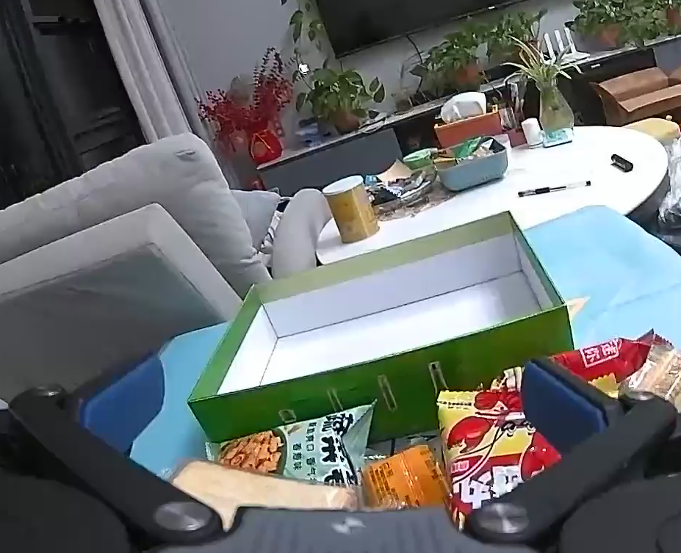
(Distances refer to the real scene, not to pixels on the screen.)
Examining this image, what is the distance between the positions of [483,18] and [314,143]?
3.366ft

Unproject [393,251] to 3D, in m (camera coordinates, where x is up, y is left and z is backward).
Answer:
(0.024, -0.052, -0.535)

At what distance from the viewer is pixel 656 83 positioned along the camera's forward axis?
2.064m

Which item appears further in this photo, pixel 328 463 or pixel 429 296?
pixel 429 296

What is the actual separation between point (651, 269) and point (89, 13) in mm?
2545

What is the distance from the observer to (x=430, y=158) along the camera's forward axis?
4.367 ft

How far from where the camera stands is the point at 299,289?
562mm

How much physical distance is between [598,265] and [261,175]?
2237 millimetres

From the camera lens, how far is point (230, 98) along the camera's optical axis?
253.6cm

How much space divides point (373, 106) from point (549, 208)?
176.6 cm

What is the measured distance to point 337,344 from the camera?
0.535 meters

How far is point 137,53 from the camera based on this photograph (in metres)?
2.194

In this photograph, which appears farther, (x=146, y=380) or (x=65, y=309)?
(x=65, y=309)

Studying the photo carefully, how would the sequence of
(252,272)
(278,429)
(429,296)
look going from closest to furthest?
1. (278,429)
2. (429,296)
3. (252,272)

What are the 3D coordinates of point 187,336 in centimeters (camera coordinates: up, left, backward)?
(-7.9, 19.5, -68.1)

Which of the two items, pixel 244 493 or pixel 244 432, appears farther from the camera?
pixel 244 432

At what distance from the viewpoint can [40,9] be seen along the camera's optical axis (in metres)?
1.809

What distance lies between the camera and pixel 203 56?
2.532 metres

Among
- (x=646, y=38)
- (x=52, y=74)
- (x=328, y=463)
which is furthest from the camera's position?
(x=646, y=38)

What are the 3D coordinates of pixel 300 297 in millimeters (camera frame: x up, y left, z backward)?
(-21, 41, -565)

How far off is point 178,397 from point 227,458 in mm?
209

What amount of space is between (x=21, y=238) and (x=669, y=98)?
2306 millimetres

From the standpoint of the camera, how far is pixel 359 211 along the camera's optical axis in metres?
1.084
